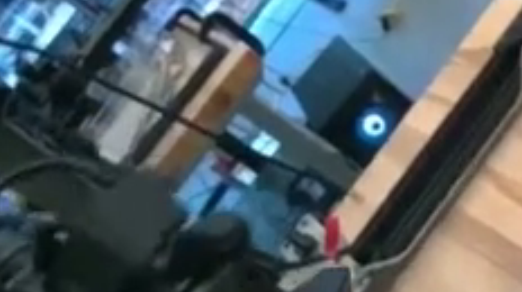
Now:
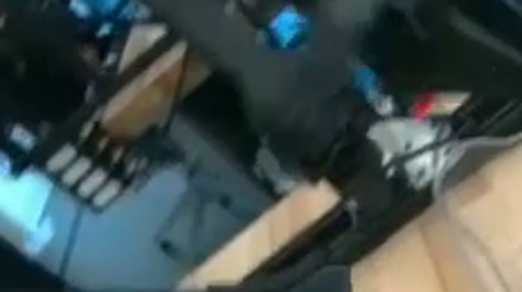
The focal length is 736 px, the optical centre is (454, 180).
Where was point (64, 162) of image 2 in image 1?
out of view
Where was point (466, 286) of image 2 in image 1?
out of view
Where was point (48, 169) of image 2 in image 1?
out of view
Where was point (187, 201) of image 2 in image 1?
out of view
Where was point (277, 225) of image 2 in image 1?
out of view
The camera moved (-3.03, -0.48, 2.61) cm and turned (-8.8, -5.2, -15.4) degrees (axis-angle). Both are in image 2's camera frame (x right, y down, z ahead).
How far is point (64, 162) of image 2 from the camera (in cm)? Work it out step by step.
In image 1: out of view, so can't triangulate
Depth ≈ 169.4 cm
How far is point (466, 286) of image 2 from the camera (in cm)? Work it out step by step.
In image 1: out of view, so can't triangulate
Depth ≈ 54.3 cm
